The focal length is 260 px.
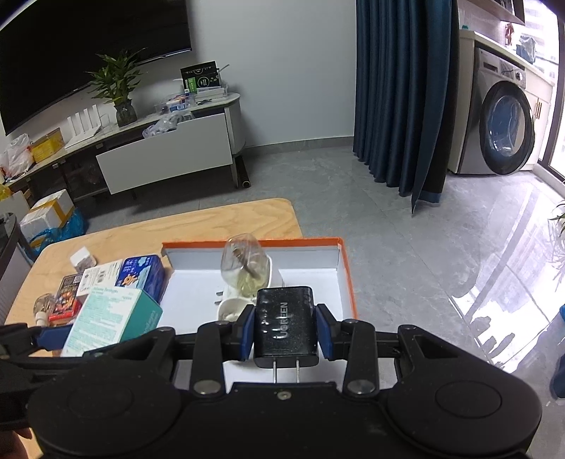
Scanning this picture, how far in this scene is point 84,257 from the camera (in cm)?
34.7

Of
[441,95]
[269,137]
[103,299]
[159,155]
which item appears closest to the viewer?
[103,299]

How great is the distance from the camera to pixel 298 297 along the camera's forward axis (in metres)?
0.139

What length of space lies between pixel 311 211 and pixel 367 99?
2.352 ft

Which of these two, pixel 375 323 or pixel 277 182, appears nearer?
pixel 375 323

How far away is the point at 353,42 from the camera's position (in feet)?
3.746

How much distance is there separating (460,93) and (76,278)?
1.751 meters

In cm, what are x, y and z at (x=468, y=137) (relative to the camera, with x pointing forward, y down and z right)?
(113.9, -63.6, 106.1)

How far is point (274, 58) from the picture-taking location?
3.848 feet

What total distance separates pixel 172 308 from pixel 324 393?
28.7cm

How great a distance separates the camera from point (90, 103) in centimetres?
102.4

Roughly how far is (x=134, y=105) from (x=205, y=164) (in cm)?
69.4

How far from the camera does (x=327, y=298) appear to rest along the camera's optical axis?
0.297 m

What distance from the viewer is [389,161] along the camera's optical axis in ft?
3.792

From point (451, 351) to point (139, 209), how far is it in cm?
145.0

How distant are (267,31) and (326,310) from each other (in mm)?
1510

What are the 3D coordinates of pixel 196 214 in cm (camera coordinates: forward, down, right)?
(45.3, -6.0, -15.7)

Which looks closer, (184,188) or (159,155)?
(159,155)

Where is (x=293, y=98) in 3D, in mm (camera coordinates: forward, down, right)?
(1365, -874, 58)

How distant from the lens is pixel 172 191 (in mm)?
1337

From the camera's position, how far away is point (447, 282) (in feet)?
2.547

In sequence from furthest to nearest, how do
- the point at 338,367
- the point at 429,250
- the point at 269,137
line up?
the point at 269,137 → the point at 429,250 → the point at 338,367

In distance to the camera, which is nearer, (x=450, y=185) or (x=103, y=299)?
(x=103, y=299)
